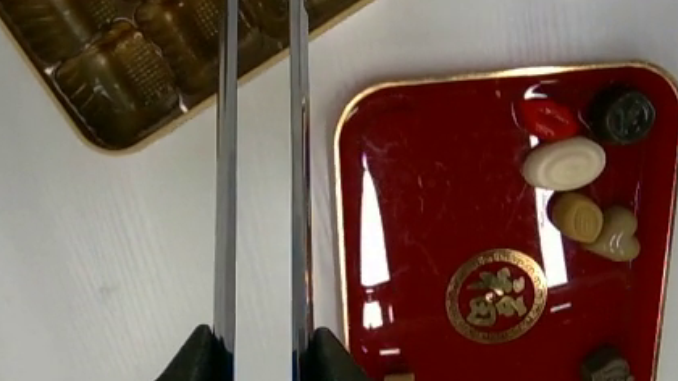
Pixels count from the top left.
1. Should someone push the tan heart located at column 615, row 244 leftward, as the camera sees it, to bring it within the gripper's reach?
Yes.
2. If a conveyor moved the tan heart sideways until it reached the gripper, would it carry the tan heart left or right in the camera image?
Left.
